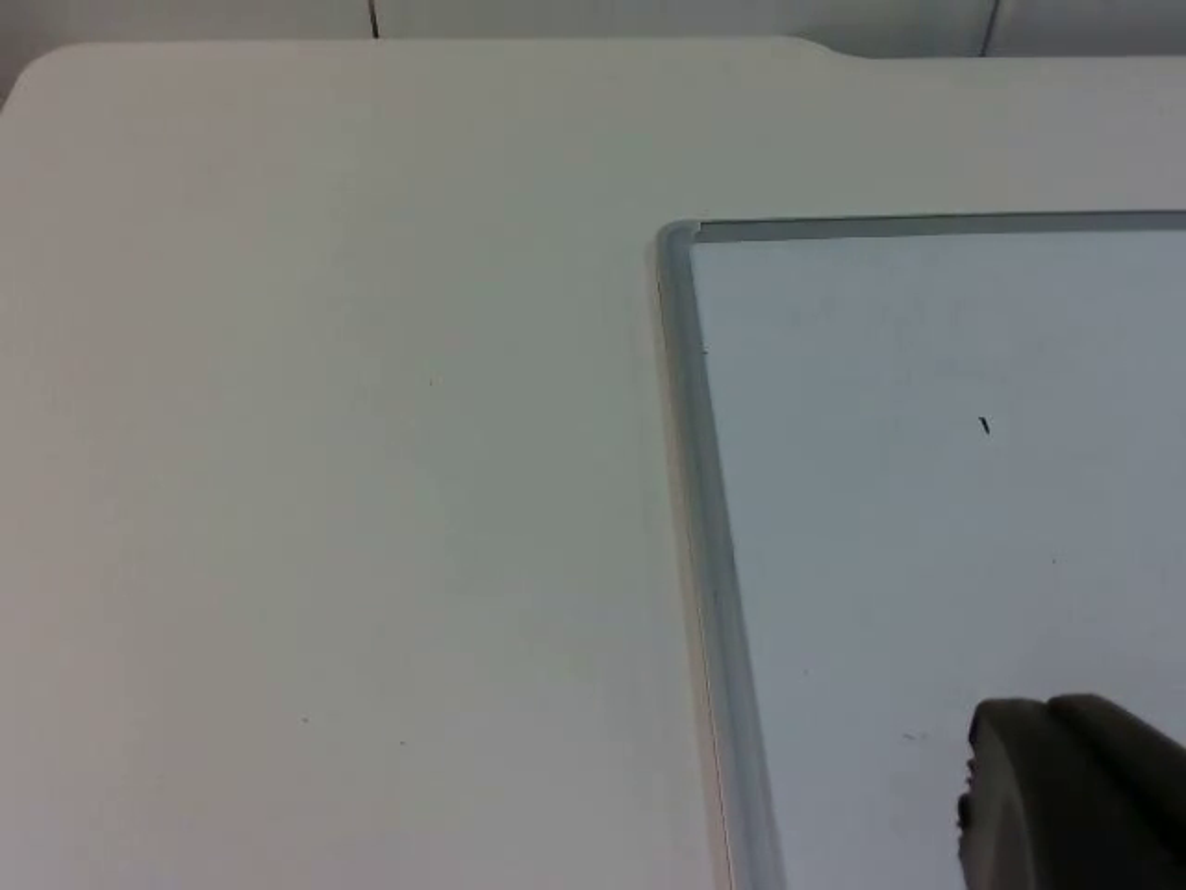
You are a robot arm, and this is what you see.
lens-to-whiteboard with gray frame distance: 49.6 centimetres.
